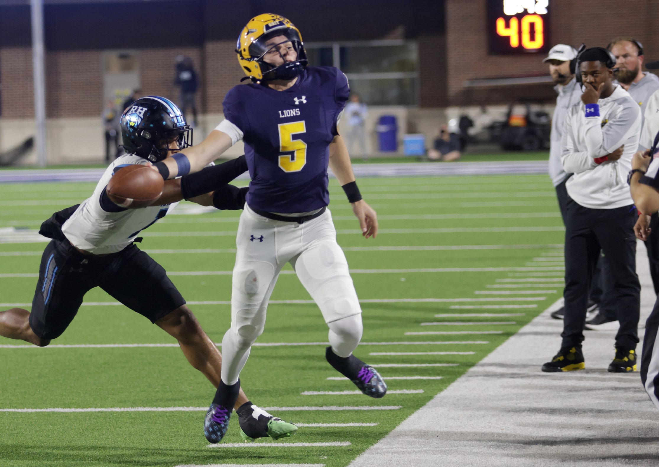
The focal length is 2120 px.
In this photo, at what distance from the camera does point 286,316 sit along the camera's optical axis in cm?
1782

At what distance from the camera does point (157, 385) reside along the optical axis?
42.4 feet

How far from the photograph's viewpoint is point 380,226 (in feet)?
102

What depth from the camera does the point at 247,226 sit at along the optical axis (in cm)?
999

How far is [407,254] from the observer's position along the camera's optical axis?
25173mm

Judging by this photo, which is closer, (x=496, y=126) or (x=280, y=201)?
(x=280, y=201)

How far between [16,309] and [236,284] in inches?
99.8

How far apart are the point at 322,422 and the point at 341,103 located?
1773 mm

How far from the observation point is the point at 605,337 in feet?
50.2

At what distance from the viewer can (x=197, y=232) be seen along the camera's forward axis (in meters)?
30.8

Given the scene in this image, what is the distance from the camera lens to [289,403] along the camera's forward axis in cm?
1185

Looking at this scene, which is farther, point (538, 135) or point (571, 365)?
point (538, 135)

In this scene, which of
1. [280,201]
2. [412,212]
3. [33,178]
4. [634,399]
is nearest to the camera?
[280,201]

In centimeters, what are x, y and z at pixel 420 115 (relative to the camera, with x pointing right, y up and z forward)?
(301, 390, 7021)

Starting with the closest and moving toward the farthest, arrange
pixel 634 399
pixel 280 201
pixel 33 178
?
pixel 280 201 → pixel 634 399 → pixel 33 178

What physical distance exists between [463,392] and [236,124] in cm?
313

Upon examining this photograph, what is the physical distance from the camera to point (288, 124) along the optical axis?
382 inches

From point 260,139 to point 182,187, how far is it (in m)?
0.59

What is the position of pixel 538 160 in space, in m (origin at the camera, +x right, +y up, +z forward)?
(5.55, 1.93, 56.08)

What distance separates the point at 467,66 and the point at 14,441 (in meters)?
56.9

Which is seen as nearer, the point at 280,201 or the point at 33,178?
the point at 280,201

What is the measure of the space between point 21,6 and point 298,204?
62.3 m

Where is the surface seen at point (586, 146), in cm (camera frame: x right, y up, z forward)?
(159, 54, 1312)
